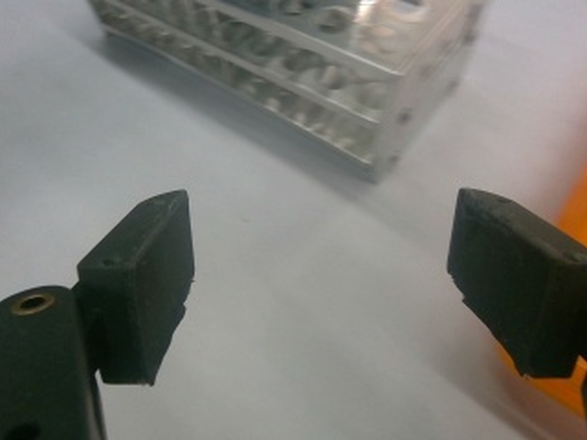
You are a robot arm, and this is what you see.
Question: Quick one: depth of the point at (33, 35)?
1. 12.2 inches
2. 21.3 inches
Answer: 1. 12.2 inches

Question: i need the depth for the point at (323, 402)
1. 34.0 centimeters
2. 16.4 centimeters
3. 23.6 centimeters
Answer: 2. 16.4 centimeters

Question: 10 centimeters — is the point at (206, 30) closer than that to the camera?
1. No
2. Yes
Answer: 1. No

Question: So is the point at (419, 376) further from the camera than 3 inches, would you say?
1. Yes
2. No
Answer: 1. Yes

